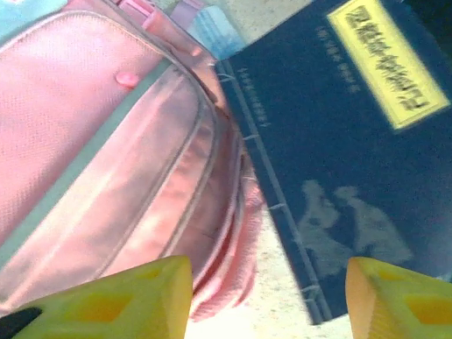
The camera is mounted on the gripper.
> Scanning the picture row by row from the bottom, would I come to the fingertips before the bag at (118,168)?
Yes.
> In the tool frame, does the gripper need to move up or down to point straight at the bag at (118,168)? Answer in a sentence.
It's down.
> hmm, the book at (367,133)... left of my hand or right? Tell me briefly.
Right.
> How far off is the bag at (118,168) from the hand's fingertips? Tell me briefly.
17.6 cm away.
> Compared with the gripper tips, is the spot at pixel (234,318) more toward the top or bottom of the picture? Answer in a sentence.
The spot at pixel (234,318) is nearer the bottom of the picture than the gripper tips.
